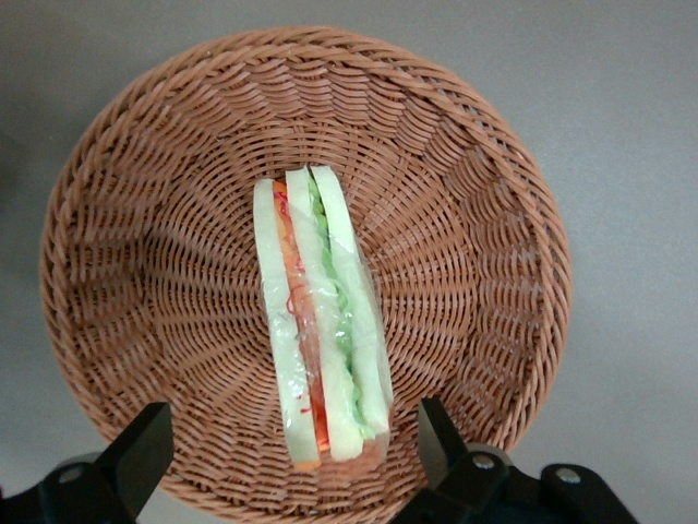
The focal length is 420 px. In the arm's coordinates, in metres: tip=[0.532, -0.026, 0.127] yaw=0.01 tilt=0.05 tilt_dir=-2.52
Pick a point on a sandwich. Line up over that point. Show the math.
Sandwich: pixel (323, 316)
Spot straight below the gripper: (328, 363)
Offset right in the picture ≈ -0.002 m
Offset up in the picture ≈ 0.022 m
Picture right, in the arm's axes = (cos(yaw), sin(yaw)) = (cos(0.01), sin(0.01)) = (1.000, 0.010)
Picture up, in the arm's axes = (-sin(yaw), cos(yaw)) = (-0.010, 1.000)
Move = offset right × picture right + offset up × picture up = -0.002 × (1.000, 0.010) + 0.022 × (-0.010, 1.000) = (-0.002, 0.022) m
Target = tip + move = (0.532, -0.026) + (-0.002, 0.022) = (0.530, -0.004) m
Distance to move = √((-0.002)² + 0.022²) = 0.022 m
Lined up already (within 0.02 m)? 0.022 ≥ 0.02, so no
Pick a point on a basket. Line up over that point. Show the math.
Basket: pixel (151, 292)
Spot straight below the gripper: (328, 363)
Offset right in the picture ≈ -0.124 m
Offset up in the picture ≈ 0.015 m
Picture right, in the arm's axes = (cos(yaw), sin(yaw)) = (cos(0.01), sin(0.01)) = (1.000, 0.010)
Picture up, in the arm's axes = (-sin(yaw), cos(yaw)) = (-0.010, 1.000)
Move = offset right × picture right + offset up × picture up = -0.124 × (1.000, 0.010) + 0.015 × (-0.010, 1.000) = (-0.124, 0.014) m
Target = tip + move = (0.532, -0.026) + (-0.124, 0.014) = (0.408, -0.012) m
Distance to move = √((-0.124)² + 0.014²) = 0.125 m
Lined up already (within 0.02 m)? 0.125 ≥ 0.02, so no
